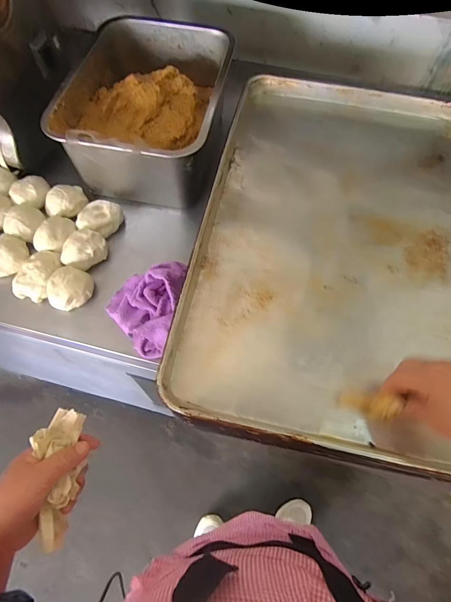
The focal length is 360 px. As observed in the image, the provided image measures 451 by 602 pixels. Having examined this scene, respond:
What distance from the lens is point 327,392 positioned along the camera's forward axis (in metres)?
0.430

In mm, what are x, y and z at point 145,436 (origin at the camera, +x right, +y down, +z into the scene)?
(-284, 480, 1264)

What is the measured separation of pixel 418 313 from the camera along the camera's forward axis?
0.474m

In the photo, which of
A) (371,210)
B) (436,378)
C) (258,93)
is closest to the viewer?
(436,378)

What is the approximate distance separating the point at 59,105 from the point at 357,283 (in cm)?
55.3

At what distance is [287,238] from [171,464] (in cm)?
99.4

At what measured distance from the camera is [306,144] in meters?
0.610

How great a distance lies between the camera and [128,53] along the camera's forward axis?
71.8 cm

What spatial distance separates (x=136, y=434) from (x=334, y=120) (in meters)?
1.145

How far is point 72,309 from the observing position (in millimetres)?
579

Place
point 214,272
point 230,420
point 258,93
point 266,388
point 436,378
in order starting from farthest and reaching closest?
1. point 258,93
2. point 214,272
3. point 266,388
4. point 230,420
5. point 436,378

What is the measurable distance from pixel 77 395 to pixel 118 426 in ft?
0.614

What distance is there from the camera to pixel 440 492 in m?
1.141

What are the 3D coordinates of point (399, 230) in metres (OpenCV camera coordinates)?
(0.261, -0.106, 0.535)

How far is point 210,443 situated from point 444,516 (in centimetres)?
77.3

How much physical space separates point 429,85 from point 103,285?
35.23 inches

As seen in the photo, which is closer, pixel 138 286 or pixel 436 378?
pixel 436 378

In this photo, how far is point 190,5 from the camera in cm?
85.2

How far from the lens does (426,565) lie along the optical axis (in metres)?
1.108

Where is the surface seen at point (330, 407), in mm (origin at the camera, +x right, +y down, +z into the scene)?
(124, 126, 420)

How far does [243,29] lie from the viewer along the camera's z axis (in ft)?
2.848

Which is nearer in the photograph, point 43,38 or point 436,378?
point 436,378

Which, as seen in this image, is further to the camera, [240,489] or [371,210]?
[240,489]
